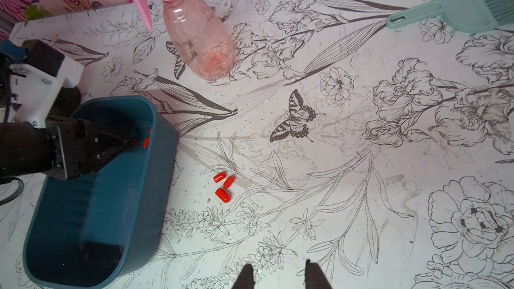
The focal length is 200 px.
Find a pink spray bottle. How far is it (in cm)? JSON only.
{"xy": [197, 30], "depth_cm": 28.5}
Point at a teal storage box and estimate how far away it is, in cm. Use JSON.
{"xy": [92, 238], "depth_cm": 32.3}
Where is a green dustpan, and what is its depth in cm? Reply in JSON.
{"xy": [458, 3], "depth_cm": 30.4}
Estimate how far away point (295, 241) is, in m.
0.27
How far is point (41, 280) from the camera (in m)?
0.25
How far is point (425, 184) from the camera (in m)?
0.26
